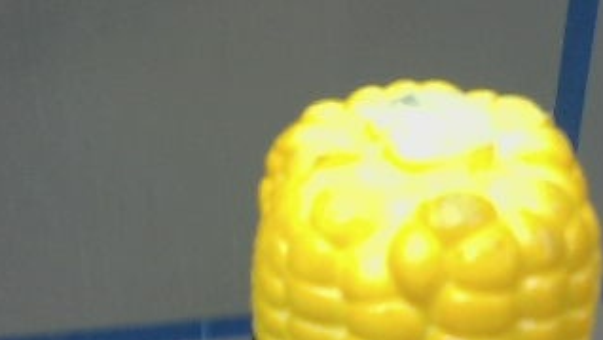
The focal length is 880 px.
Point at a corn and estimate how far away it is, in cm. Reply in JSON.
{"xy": [427, 259], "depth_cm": 10.1}
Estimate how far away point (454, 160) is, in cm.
11.1
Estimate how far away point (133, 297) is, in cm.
27.4
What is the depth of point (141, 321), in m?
0.278
